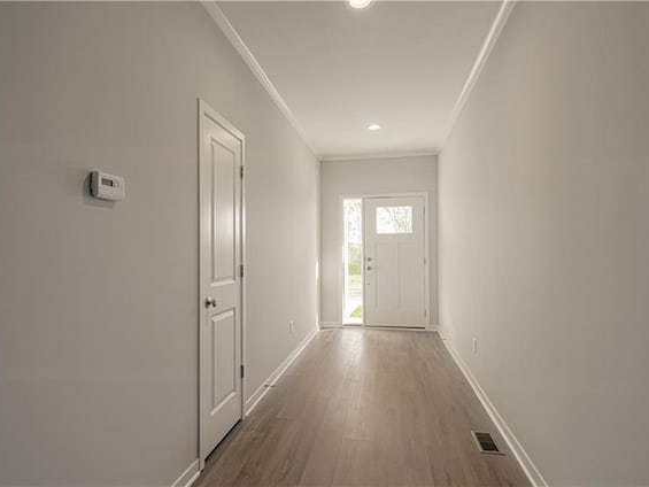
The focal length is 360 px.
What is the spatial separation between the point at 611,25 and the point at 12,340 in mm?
2071

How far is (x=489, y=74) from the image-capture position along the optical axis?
2.63 metres

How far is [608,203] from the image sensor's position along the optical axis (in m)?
1.23

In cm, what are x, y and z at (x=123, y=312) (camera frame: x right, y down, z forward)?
(-80, 28, 145)

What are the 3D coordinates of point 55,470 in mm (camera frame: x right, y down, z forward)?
(-845, 713, 1140)

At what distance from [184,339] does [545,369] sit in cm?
180

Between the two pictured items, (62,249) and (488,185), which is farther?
(488,185)

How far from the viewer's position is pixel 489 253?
8.75 feet

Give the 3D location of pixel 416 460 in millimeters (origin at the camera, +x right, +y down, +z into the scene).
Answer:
(529, 1245, 2087)

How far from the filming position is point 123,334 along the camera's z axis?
1.45m

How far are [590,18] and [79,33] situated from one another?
1800 millimetres

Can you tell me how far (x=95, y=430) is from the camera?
1303mm

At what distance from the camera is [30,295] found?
106 cm

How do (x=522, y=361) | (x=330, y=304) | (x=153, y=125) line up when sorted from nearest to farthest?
(x=153, y=125), (x=522, y=361), (x=330, y=304)

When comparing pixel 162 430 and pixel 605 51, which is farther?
pixel 162 430

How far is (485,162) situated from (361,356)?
2.45 meters

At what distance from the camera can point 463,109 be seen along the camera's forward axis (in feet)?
11.8

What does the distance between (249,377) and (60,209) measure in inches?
79.7

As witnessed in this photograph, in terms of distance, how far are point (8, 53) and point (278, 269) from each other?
8.82 feet

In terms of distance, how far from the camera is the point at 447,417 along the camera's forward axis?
2.62 meters

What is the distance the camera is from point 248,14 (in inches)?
87.9

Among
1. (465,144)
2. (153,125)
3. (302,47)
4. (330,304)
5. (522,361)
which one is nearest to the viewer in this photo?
(153,125)
